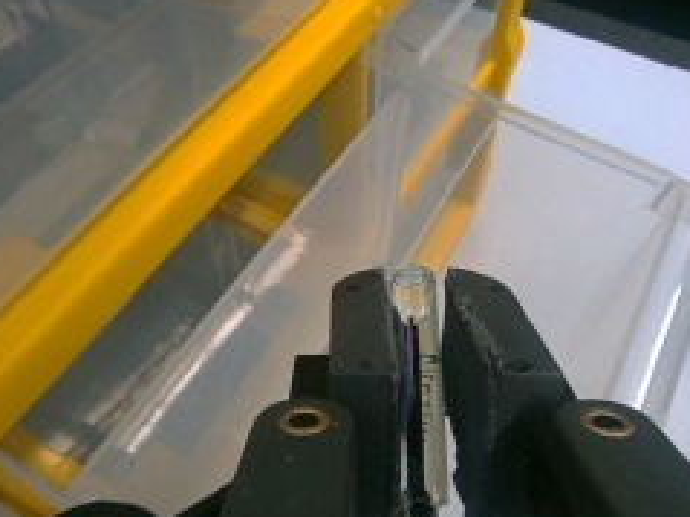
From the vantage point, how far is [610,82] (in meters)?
0.45

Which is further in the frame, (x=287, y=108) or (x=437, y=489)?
(x=287, y=108)

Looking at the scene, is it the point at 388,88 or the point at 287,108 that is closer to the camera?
the point at 287,108

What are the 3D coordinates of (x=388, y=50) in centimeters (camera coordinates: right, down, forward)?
(1.1, -5.2, 16.0)

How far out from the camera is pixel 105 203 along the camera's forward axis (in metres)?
0.10

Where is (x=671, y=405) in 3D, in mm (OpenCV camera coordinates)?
(163, 73, 304)

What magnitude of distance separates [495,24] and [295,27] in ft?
0.52

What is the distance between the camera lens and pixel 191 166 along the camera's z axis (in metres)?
0.11

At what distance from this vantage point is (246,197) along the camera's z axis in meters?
0.23

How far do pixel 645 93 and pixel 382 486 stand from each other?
44.8 centimetres

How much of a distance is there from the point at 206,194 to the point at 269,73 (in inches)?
1.15

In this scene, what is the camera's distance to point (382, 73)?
16.3 centimetres

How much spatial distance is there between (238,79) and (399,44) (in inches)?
2.25

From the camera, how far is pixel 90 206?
0.335 ft

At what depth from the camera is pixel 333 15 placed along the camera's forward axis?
139 millimetres

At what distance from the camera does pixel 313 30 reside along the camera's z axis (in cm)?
13.5

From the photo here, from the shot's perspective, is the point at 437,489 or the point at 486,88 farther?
the point at 486,88

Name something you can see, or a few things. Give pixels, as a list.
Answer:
- small glass vial [417, 316]
- clear drawer [555, 226]
